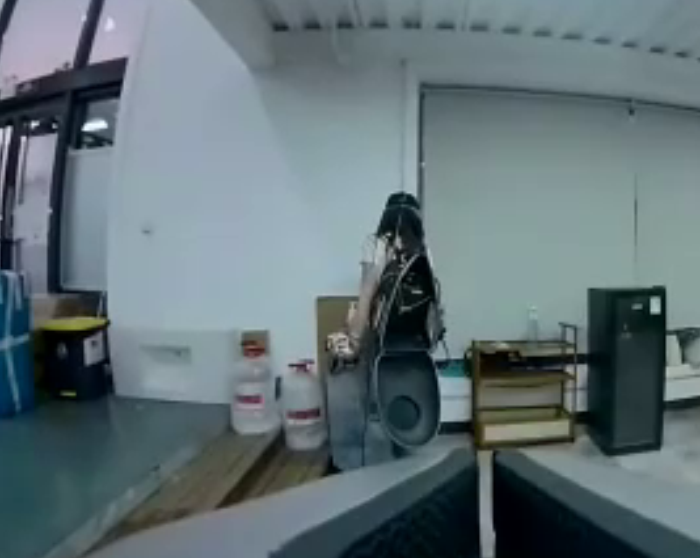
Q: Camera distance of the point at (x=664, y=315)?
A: around 1.895 m
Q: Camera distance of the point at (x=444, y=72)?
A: around 2.729 m
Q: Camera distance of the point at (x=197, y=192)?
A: around 3.053 m
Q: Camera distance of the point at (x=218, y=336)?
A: around 2.794 m
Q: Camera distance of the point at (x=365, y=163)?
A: around 2.824 m
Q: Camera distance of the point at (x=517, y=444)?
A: around 2.360 m
